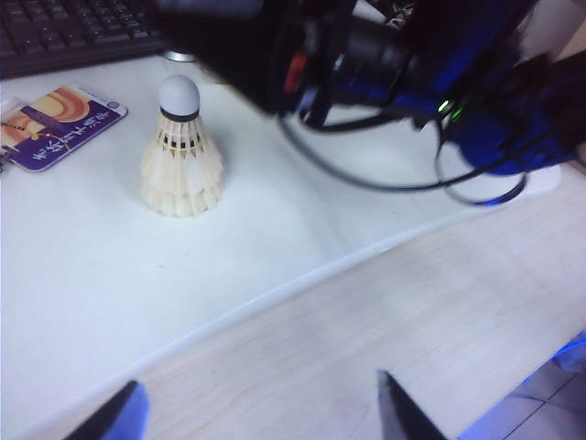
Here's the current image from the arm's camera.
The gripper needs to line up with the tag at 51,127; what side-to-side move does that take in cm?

The side-to-side move that centers the gripper on the tag at 51,127 is 21.2 centimeters left.

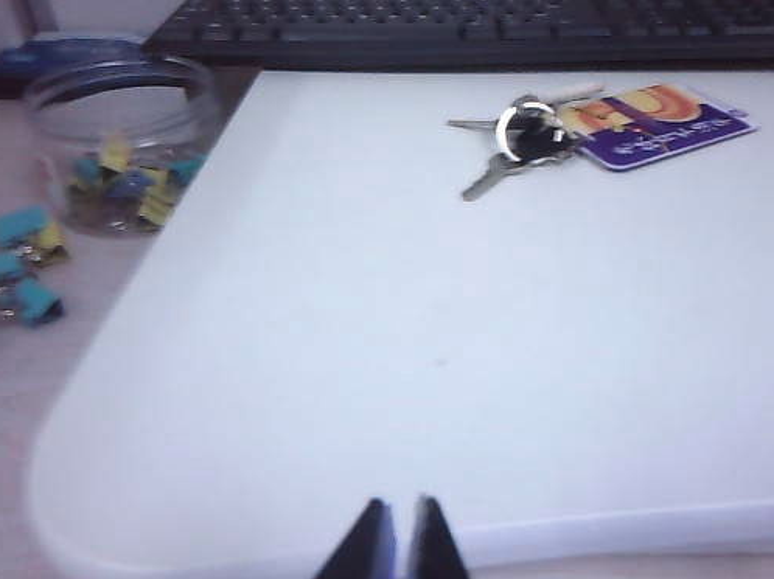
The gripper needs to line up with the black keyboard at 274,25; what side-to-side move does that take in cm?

The side-to-side move that centers the gripper on the black keyboard at 274,25 is 12.3 centimeters left.

